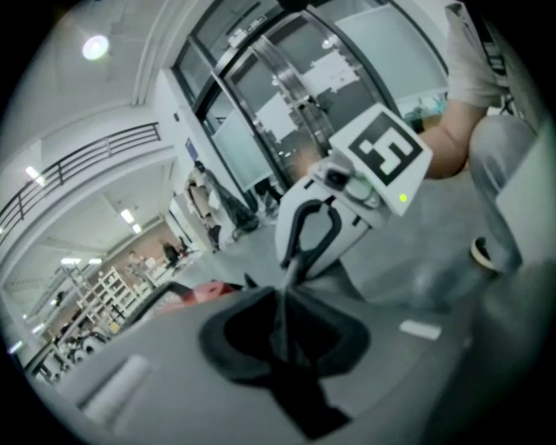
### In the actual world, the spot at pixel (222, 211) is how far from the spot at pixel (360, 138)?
about 7.2 feet

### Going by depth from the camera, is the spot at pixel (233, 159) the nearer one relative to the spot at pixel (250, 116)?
nope

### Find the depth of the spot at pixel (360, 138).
about 0.3 feet

